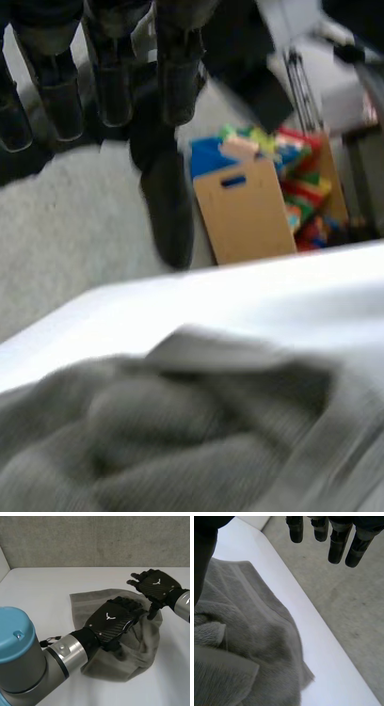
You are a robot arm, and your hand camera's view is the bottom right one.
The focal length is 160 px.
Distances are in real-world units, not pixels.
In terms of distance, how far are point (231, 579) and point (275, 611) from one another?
0.443 ft

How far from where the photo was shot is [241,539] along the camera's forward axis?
61.4 centimetres

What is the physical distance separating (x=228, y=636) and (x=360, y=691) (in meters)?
0.472

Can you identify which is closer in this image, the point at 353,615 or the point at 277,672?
the point at 277,672

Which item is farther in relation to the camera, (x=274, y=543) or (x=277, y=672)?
(x=274, y=543)

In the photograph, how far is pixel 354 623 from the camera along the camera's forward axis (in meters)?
0.604

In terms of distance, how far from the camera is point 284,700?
24.0 cm

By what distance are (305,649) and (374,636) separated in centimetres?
29.2

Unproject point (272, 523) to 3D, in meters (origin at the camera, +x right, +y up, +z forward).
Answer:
(-0.097, 0.505, 0.890)

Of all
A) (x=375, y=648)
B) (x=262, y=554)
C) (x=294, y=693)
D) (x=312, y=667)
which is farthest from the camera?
(x=262, y=554)

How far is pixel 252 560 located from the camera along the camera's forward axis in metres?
0.561

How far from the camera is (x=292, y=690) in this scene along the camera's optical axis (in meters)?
0.254

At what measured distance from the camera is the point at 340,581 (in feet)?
2.108

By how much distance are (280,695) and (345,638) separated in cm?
45.1

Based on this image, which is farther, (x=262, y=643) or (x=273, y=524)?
(x=273, y=524)

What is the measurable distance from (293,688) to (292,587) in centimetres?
47.1

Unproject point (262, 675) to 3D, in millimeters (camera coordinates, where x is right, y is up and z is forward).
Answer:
(-40, -100, 242)

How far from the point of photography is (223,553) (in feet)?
1.472

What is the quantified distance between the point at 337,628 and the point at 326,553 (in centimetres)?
32.5

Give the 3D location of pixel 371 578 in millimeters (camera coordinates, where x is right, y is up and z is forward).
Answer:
(302, 119, 574)

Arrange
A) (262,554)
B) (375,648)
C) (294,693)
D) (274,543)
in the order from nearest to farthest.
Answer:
(294,693), (375,648), (262,554), (274,543)

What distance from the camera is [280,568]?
2.359 feet

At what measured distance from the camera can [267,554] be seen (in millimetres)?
721
